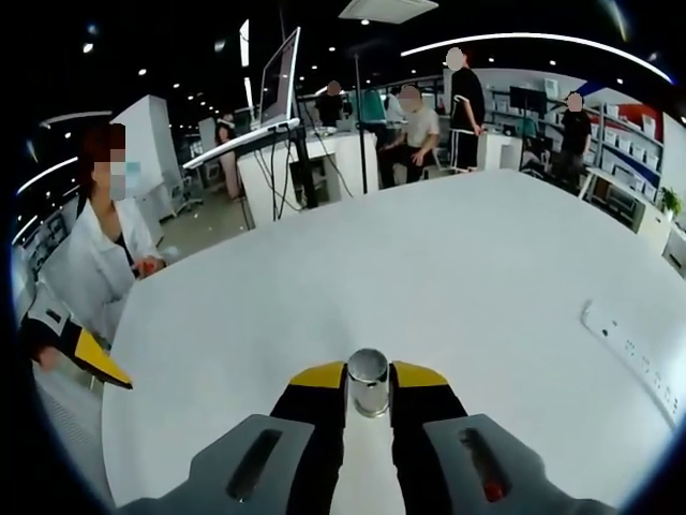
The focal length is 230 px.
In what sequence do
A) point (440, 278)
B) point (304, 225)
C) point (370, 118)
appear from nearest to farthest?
1. point (440, 278)
2. point (304, 225)
3. point (370, 118)

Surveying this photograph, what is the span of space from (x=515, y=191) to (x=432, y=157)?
1.871 meters

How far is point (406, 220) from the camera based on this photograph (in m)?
0.360

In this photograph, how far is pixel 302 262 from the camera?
0.291 metres

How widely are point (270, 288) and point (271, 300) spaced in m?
0.023

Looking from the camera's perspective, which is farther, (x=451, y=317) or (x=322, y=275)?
(x=322, y=275)

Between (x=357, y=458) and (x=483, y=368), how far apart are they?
11.8 cm

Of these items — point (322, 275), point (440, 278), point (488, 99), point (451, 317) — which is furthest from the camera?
point (488, 99)

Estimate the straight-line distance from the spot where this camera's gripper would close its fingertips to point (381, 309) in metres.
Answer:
0.093

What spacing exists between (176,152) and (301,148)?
14.324 feet

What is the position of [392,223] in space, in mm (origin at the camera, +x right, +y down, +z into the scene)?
(56, -62, 354)

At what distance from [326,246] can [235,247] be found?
165mm

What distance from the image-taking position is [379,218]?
1.228 feet

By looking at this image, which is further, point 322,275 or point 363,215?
point 363,215

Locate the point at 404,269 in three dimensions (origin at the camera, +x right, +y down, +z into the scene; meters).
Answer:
(0.055, 0.008, 0.261)

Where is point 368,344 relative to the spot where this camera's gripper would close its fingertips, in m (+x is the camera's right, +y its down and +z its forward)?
(0.005, 0.008, 0.059)

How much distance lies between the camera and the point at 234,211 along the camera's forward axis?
277.1cm

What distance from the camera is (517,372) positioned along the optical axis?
13.7 cm

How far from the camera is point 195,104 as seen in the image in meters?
2.773

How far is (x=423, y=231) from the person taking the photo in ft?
1.079

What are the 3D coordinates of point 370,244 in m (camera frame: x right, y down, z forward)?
(0.018, -0.026, 0.312)

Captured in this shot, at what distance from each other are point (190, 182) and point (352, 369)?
15.807ft

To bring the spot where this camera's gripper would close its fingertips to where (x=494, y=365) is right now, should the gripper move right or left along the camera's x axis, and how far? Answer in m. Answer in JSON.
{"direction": "right", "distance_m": 0.109}

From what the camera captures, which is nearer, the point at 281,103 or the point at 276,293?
the point at 276,293

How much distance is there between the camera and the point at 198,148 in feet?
10.581

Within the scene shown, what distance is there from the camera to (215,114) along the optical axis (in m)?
3.141

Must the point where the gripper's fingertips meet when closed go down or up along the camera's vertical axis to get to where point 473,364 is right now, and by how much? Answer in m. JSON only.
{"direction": "down", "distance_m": 0.021}
